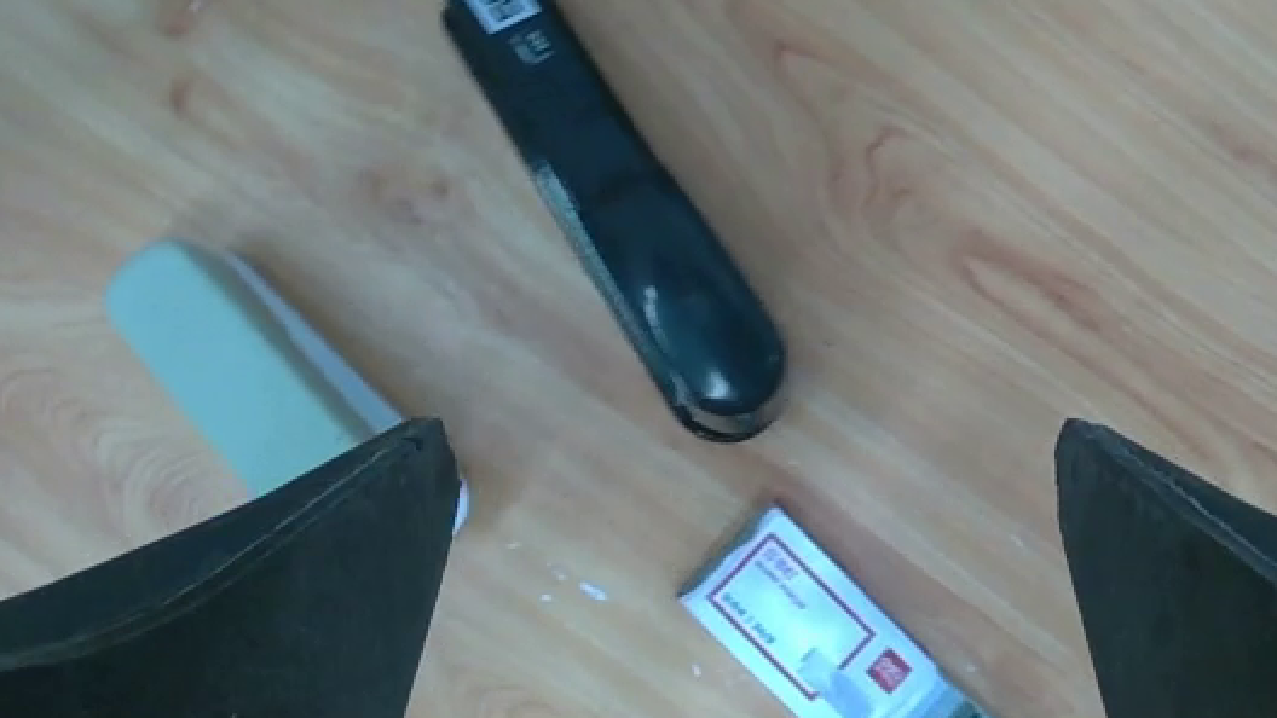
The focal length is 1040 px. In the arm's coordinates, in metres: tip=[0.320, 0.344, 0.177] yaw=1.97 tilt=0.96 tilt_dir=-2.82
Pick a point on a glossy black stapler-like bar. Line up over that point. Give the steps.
Glossy black stapler-like bar: pixel (688, 310)
Where the gripper would land: (690, 422)
Error right in the image ≈ -0.002 m
Error up in the image ≈ 0.027 m
Image right, in the arm's axes = (cos(yaw), sin(yaw)) = (cos(1.97), sin(1.97)) = (-0.389, 0.921)
Image up, in the arm's axes = (-sin(yaw), cos(yaw)) = (-0.921, -0.389)
Move = error right × image right + error up × image up = -0.002 × (-0.389, 0.921) + 0.027 × (-0.921, -0.389) = (-0.024, -0.012) m
New position = tip + move = (0.320, 0.344) + (-0.024, -0.012) = (0.296, 0.332) m
Length of the move = √((-0.024)² + (-0.012)²) = 0.027 m
Lined up before moving (within 0.02 m)? 0.027 ≥ 0.02, so no
